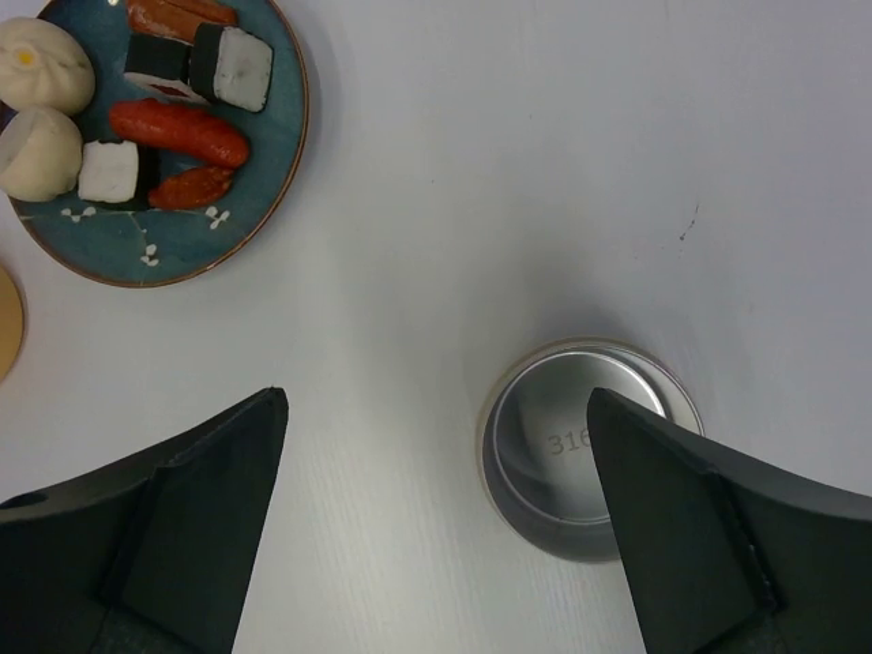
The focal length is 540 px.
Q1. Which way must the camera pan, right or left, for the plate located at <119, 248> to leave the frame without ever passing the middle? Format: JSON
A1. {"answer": "right"}

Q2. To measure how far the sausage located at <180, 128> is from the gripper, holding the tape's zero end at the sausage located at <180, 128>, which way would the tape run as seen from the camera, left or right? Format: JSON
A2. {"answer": "right"}

